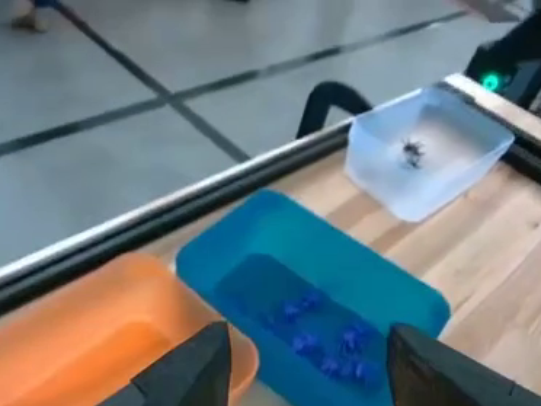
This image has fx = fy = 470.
For alignment with the orange bin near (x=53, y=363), how should the TCP move across and up or down in its own frame?
Left 163 mm; down 121 mm
